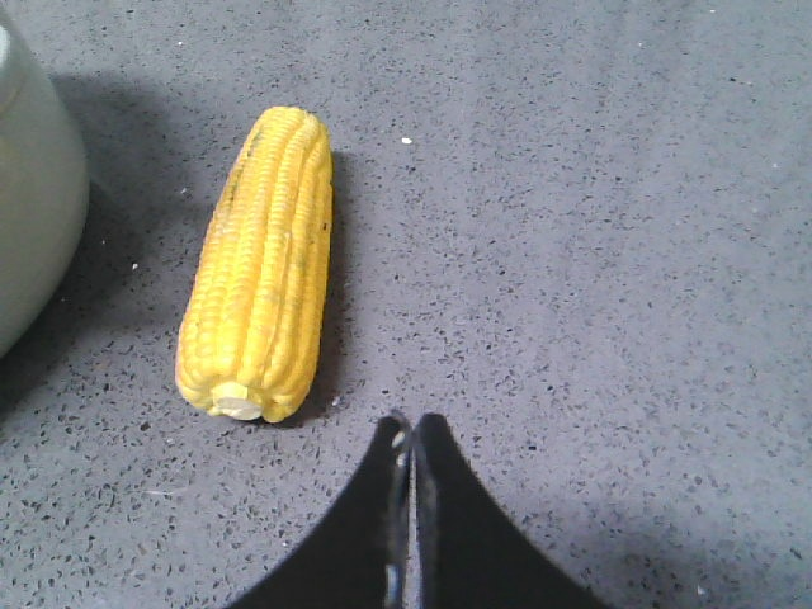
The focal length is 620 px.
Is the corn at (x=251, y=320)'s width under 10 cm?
yes
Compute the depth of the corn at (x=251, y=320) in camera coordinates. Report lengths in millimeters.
Maybe 216 mm.
